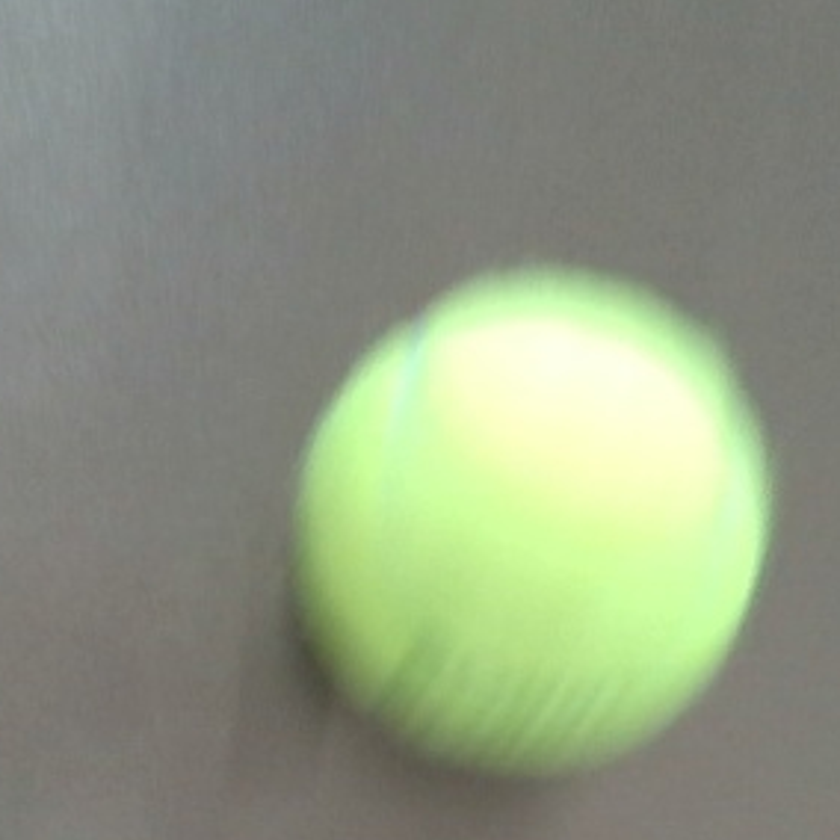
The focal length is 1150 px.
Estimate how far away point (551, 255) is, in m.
0.20
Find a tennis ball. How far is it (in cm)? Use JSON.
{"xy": [533, 513], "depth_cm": 15.9}
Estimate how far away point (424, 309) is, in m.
0.20
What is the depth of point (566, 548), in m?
0.16
